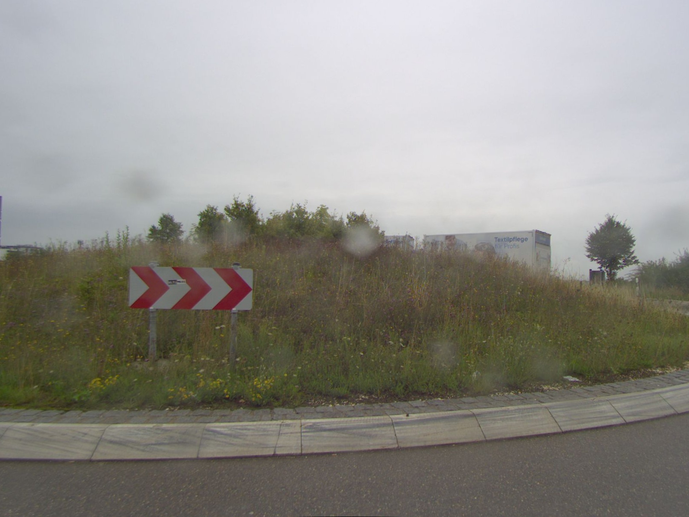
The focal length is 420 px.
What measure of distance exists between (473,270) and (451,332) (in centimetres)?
403

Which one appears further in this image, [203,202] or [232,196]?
[203,202]

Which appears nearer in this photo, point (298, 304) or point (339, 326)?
point (339, 326)

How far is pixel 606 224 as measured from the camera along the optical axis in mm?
34136

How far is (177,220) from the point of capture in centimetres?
4248

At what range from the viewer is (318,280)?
8289 millimetres

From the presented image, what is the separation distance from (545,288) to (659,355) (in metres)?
3.51

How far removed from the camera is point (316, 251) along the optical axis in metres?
9.49

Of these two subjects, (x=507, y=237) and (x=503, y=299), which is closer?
(x=503, y=299)

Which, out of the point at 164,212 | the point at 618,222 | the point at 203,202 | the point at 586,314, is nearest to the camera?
the point at 586,314

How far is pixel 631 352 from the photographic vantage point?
226 inches

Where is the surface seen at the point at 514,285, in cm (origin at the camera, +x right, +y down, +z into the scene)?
(375, 58, 929)

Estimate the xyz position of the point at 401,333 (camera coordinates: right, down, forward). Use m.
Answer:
(0.85, 1.08, 6.33)

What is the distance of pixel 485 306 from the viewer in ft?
27.3

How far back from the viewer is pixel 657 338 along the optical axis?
6835mm

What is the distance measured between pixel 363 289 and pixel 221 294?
11.5 feet

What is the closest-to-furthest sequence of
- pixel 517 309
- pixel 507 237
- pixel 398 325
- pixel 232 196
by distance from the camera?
pixel 398 325 → pixel 517 309 → pixel 232 196 → pixel 507 237

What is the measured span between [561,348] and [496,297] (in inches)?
113

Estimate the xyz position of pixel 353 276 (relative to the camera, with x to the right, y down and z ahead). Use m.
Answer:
(0.19, 0.36, 8.88)

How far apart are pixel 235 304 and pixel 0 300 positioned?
527 cm

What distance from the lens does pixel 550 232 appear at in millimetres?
24762

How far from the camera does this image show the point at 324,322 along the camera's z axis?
6.46m

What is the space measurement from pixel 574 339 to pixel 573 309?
4.86 ft
